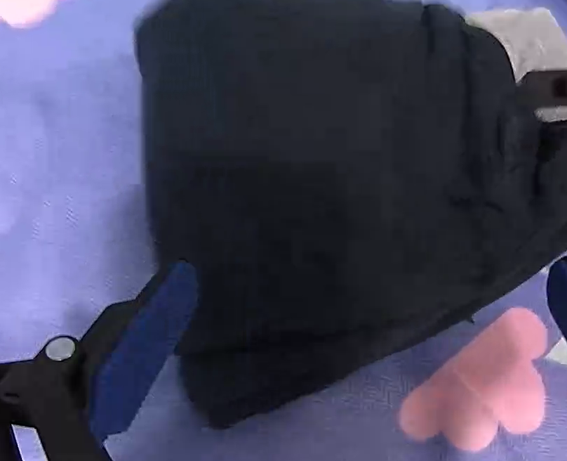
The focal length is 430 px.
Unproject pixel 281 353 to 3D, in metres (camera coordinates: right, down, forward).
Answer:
(-0.002, 0.041, 0.140)

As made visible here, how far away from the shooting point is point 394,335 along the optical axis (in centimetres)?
14.4

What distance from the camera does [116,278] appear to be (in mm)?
170

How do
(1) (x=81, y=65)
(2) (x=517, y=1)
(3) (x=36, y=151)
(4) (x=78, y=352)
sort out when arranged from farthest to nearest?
1. (2) (x=517, y=1)
2. (1) (x=81, y=65)
3. (3) (x=36, y=151)
4. (4) (x=78, y=352)

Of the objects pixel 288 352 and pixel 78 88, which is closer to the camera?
pixel 288 352

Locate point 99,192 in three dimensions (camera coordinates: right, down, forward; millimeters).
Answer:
(-84, -13, 185)

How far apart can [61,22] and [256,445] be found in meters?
0.244

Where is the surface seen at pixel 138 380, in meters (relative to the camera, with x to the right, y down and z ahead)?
(-0.032, 0.033, 0.087)

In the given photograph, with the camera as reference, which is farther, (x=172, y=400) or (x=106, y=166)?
(x=106, y=166)

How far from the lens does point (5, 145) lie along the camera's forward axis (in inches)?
7.19

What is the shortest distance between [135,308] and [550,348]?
165mm

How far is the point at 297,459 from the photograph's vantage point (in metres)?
0.135

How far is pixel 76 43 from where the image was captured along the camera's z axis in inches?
8.47

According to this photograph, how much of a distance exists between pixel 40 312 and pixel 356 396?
126mm

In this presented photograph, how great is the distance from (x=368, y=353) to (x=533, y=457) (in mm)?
84

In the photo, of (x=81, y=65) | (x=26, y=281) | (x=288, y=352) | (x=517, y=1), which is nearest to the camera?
(x=288, y=352)

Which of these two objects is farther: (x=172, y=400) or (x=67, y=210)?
(x=67, y=210)

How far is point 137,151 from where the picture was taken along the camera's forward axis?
19.9 centimetres

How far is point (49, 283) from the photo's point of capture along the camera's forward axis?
0.533ft

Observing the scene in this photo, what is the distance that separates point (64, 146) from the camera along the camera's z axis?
0.190 meters

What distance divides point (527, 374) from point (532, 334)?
0.020 meters

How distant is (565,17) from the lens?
361 mm

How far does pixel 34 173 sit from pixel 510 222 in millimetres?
213
